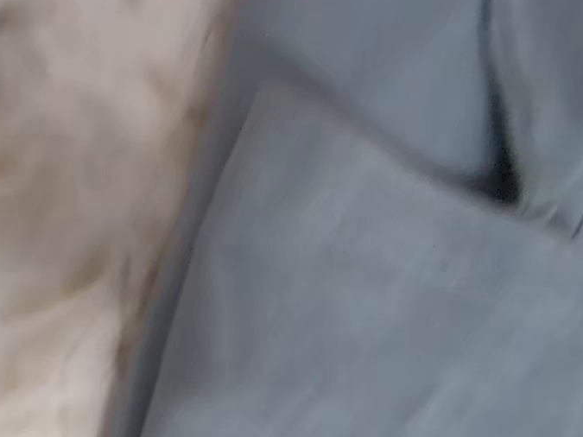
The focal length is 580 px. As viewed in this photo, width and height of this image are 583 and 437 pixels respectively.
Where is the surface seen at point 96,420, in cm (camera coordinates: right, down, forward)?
(-4.4, 4.2, 12.0)

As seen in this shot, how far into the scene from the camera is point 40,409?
0.113 metres

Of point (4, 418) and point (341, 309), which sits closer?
point (4, 418)

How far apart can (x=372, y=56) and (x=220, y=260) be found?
62 mm

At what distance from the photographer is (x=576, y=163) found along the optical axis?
0.211m

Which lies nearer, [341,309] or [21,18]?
[21,18]

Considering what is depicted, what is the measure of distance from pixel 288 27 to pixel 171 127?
0.122ft

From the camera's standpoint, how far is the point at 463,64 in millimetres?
181

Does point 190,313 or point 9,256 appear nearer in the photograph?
point 9,256

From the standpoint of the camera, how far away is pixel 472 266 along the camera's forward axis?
18.3 centimetres

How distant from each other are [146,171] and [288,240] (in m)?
0.039

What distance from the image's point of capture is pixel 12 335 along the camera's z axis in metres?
0.110

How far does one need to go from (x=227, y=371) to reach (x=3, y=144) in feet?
0.228

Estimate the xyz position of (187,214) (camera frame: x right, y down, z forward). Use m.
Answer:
(-0.024, 0.000, 0.134)

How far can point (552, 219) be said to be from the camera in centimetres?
20.5

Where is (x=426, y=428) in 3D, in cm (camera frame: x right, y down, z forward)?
(3.8, 5.8, 17.2)

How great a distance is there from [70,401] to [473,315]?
0.120 metres

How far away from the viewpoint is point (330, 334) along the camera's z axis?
0.154m

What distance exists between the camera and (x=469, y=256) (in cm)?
18.2

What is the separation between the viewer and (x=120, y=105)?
12.6 centimetres

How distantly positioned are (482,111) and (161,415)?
120 millimetres

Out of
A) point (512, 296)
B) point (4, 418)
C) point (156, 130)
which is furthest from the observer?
point (512, 296)

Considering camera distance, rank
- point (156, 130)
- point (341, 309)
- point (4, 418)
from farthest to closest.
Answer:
point (341, 309), point (156, 130), point (4, 418)
